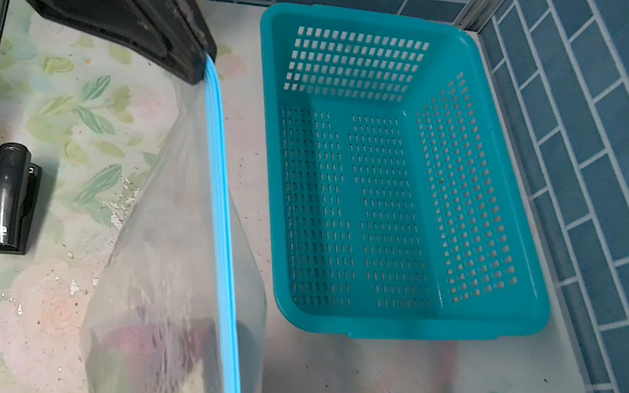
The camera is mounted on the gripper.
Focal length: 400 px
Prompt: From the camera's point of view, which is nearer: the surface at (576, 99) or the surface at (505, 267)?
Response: The surface at (505, 267).

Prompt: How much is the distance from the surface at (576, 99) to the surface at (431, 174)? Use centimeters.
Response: 21.3 cm.

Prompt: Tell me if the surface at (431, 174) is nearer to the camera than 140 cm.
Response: Yes.

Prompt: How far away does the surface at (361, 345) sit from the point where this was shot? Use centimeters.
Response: 44.8 cm.

